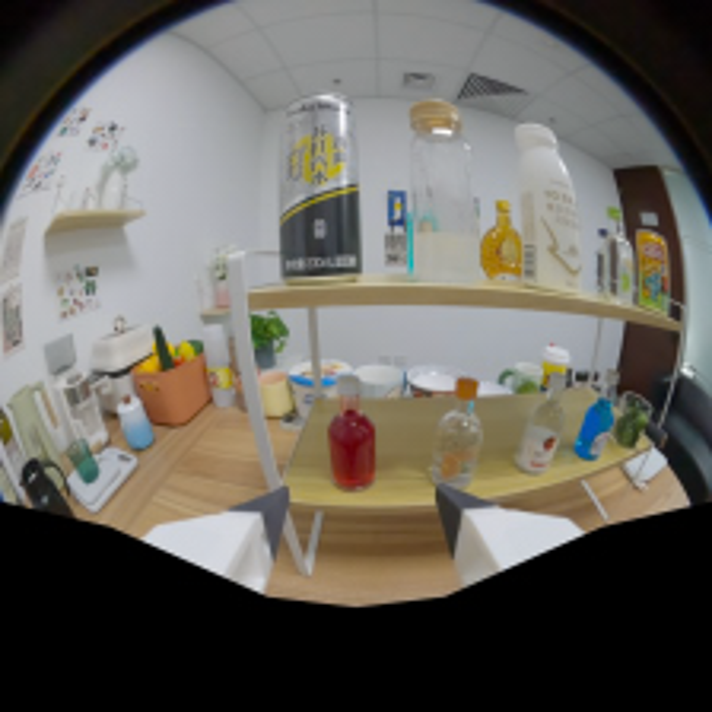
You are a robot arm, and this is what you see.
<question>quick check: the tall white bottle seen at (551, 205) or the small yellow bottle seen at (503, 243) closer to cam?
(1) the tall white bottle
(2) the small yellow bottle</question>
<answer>(1)</answer>
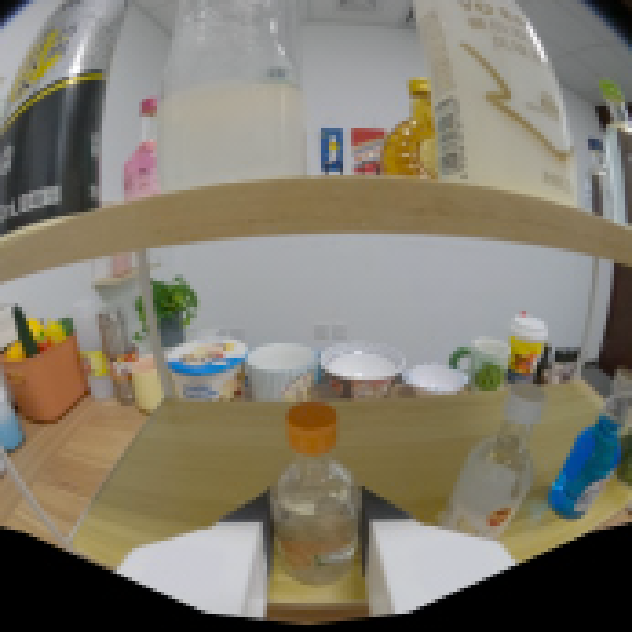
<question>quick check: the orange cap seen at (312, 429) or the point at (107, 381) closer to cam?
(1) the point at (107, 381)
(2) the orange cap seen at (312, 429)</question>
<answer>(2)</answer>
